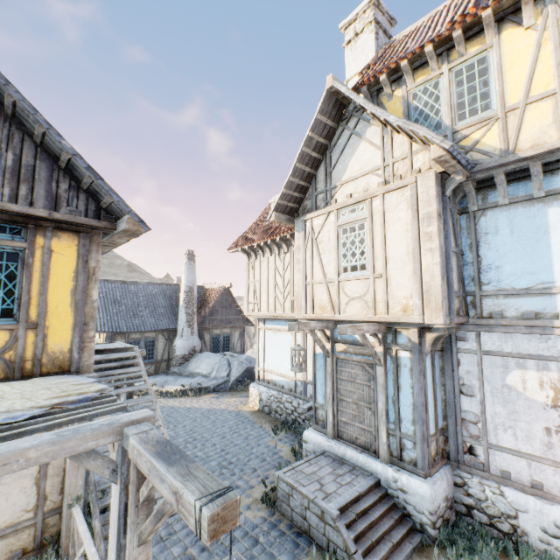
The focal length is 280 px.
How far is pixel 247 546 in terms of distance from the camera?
16.7 feet

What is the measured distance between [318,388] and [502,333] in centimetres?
443

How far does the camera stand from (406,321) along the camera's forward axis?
225 inches

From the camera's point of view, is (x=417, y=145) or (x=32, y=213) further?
(x=417, y=145)

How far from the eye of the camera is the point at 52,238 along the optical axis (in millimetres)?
5277

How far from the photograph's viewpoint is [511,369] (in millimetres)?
5379

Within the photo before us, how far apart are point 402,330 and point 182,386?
1205 centimetres

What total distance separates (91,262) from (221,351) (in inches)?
595

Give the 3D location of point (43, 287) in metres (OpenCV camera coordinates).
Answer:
(-4.31, 0.14, 5.10)

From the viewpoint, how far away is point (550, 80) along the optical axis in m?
4.84

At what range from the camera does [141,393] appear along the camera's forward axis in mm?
13602

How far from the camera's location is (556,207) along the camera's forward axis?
5.10m

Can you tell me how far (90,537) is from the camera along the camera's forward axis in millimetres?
4137

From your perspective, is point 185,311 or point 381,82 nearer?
point 381,82

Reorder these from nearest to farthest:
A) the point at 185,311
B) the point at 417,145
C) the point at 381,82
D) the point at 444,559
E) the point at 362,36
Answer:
1. the point at 444,559
2. the point at 417,145
3. the point at 381,82
4. the point at 362,36
5. the point at 185,311

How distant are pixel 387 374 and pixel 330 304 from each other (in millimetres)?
2104

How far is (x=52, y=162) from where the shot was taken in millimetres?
5125

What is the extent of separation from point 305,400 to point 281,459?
7.88 feet

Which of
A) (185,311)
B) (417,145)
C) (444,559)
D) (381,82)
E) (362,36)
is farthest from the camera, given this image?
(185,311)

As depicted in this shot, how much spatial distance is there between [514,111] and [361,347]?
216 inches

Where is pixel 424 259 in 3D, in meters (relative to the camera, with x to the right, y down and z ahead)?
(2.88, -0.41, 5.57)

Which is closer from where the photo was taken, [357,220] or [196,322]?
[357,220]

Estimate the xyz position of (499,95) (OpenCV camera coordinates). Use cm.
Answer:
(416, -349, 531)
